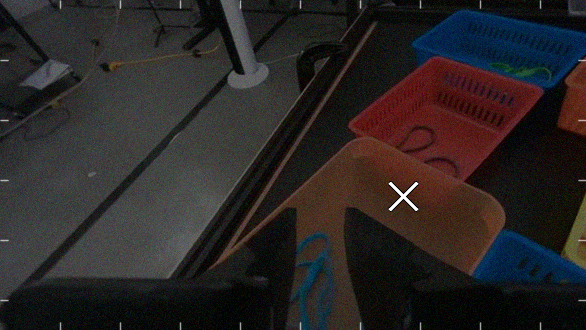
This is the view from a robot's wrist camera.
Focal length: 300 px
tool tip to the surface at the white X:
17.8 centimetres.
